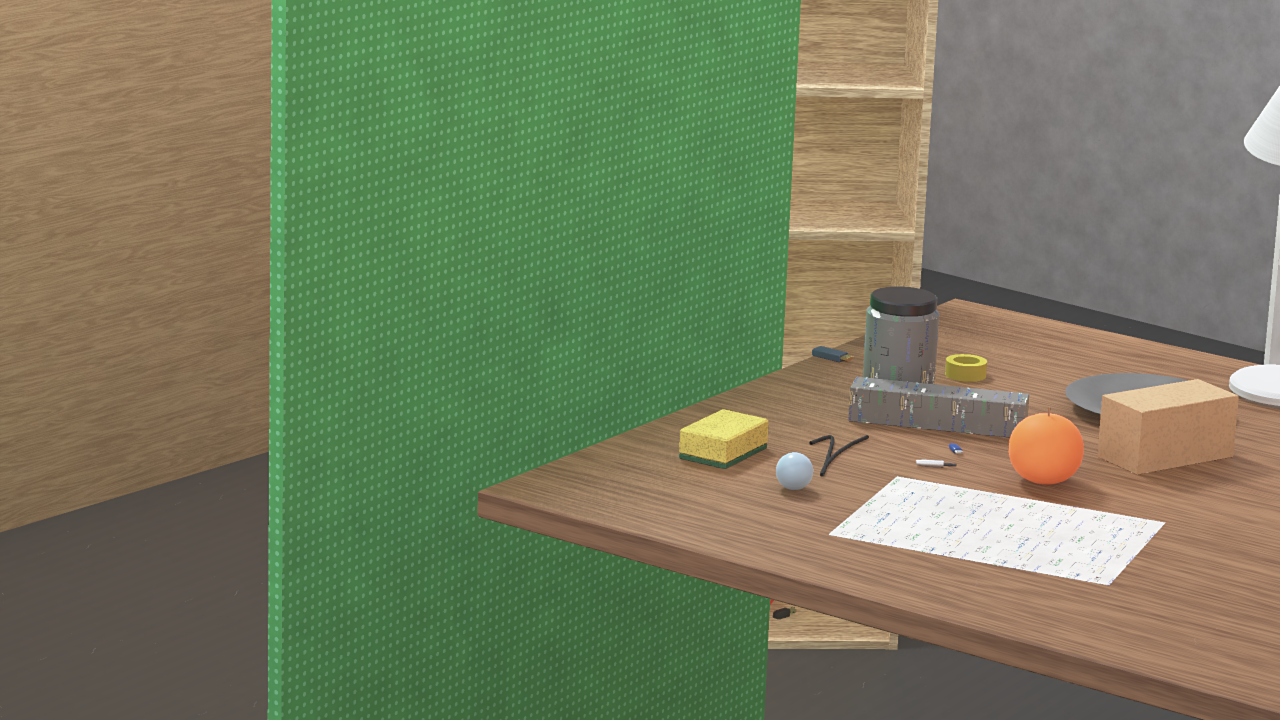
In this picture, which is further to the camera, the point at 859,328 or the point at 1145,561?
the point at 859,328

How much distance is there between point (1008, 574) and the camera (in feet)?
11.152

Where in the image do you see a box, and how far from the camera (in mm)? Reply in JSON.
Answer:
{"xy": [936, 407], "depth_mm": 3828}

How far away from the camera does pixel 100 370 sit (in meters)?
6.040

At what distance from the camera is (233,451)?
6.342 m

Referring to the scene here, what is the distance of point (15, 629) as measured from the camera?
5.512 m

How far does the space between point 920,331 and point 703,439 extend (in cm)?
33.2

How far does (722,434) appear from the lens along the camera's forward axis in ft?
12.087

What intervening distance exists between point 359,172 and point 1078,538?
88.0cm

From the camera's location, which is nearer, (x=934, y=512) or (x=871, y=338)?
(x=934, y=512)

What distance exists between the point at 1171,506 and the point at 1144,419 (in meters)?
0.122

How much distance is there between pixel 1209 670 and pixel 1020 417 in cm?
68.3

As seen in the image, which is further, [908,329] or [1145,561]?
[908,329]

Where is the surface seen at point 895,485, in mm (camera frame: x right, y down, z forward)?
(273, 134, 3647)

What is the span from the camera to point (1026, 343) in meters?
4.179

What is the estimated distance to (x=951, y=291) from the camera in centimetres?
765.8

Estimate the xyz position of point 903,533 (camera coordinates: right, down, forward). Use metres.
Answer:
(0.270, 0.178, 3.503)

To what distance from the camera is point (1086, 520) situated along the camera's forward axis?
356.2 cm
